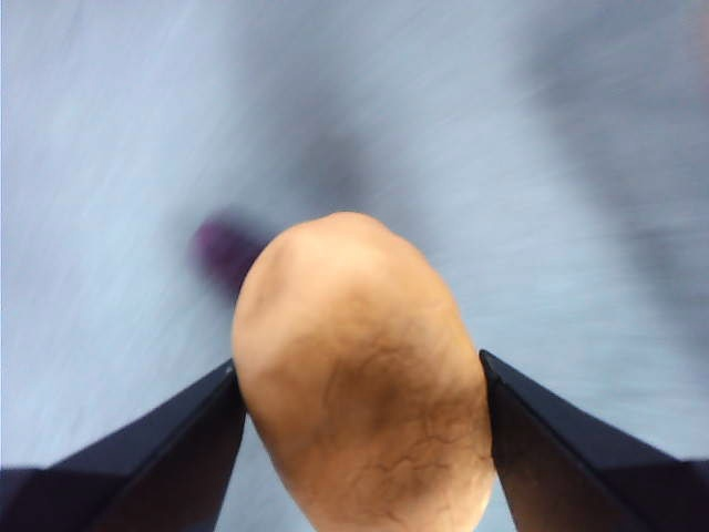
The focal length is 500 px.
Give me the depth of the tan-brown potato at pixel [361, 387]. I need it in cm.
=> about 9.6 centimeters
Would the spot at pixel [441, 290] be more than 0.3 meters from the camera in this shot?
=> no
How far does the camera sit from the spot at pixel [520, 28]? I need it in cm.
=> about 41.9 centimeters
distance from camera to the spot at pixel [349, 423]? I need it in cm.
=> about 9.7 centimeters
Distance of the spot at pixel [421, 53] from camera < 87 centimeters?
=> yes
